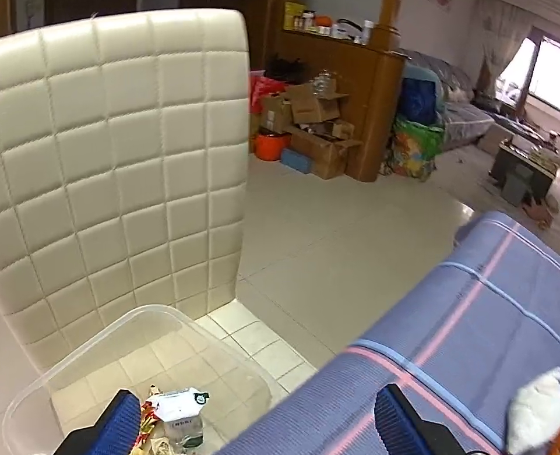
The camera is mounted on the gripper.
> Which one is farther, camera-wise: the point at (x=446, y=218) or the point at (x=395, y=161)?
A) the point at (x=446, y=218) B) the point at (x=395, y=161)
B
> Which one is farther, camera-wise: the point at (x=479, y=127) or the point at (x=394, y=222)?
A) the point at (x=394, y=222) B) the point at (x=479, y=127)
B
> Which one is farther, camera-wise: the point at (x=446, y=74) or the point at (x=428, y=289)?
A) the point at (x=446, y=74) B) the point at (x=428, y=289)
A
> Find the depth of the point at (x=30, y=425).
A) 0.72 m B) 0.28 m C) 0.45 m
B
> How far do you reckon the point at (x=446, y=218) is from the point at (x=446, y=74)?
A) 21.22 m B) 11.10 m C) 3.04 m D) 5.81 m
C
